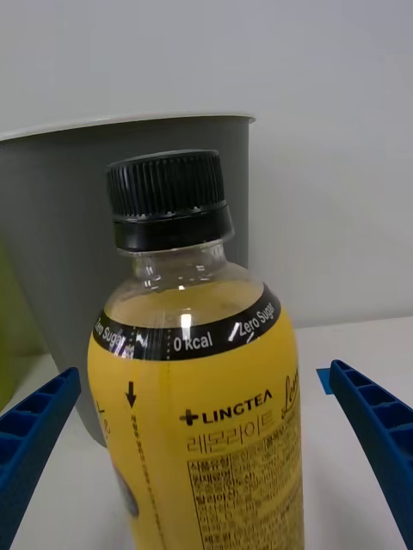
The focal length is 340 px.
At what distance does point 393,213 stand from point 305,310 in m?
0.145

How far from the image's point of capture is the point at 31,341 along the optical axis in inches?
16.64

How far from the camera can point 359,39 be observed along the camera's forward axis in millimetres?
304

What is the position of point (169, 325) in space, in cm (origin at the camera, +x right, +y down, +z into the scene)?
(-0.9, 1.2, 8.0)

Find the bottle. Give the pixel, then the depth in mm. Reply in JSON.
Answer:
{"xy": [206, 412], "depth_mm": 76}

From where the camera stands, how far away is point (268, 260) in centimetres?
38.6

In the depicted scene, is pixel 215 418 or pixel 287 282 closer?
pixel 215 418

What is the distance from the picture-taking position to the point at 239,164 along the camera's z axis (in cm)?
21.5

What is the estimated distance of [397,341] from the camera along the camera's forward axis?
0.358 m

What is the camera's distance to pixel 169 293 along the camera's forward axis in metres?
0.084

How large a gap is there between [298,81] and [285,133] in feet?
0.154

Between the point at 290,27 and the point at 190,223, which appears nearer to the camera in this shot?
the point at 190,223

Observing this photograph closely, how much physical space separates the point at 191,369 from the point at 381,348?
1.104ft

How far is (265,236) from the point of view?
0.375 metres

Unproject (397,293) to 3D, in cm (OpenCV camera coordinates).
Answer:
(23.0, 2.1, 40.2)

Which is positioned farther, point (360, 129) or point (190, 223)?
point (360, 129)

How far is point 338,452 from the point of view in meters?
0.238

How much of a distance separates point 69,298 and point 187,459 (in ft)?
0.486
